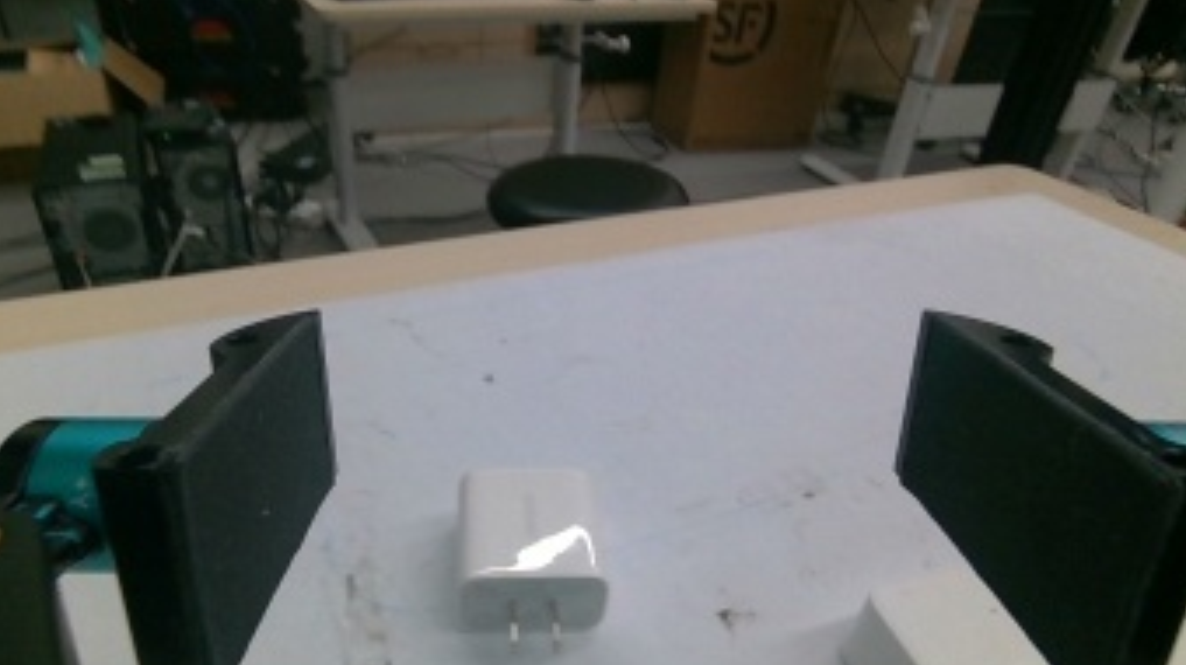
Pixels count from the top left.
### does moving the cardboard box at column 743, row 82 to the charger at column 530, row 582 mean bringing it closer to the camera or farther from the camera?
closer

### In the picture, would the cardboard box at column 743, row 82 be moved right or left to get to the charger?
left

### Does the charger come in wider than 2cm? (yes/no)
yes

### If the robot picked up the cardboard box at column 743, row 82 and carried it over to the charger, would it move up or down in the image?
down

